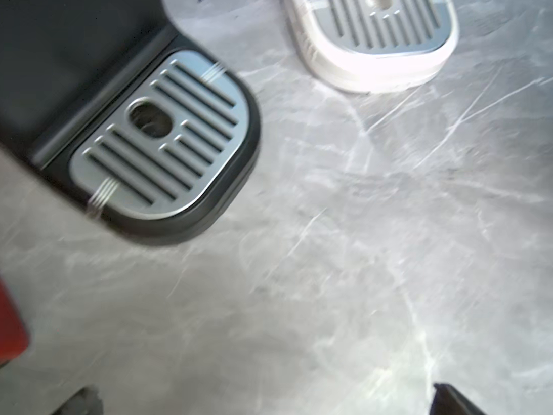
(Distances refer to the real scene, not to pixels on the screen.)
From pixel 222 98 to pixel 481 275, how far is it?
0.188 metres

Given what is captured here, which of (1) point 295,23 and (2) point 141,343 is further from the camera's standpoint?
(1) point 295,23

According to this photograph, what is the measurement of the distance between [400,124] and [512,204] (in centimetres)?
8.9

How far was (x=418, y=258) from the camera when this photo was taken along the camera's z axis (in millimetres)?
211

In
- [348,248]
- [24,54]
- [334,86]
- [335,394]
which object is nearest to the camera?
[24,54]

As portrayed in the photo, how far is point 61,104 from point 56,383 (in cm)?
13.7

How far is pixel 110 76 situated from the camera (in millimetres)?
197

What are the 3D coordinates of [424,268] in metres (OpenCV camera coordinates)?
(0.090, 0.035, 0.210)

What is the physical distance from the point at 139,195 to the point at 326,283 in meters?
0.115

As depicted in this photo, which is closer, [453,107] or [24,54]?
[24,54]

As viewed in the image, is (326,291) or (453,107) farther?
(453,107)

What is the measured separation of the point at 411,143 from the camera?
0.238 metres

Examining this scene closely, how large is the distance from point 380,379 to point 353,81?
177mm

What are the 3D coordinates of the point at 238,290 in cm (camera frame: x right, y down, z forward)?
(-2.2, 4.4, 19.2)

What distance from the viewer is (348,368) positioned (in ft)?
0.609

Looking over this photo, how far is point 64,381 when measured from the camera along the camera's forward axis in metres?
0.167

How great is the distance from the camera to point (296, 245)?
8.06 inches

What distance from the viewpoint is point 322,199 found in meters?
0.217

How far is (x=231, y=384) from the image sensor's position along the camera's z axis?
0.176m

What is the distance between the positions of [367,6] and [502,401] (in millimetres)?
247

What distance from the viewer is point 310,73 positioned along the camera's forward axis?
249 millimetres

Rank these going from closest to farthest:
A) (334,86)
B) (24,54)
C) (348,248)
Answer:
(24,54)
(348,248)
(334,86)

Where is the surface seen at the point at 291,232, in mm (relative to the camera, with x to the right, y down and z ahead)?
(8, 14, 207)
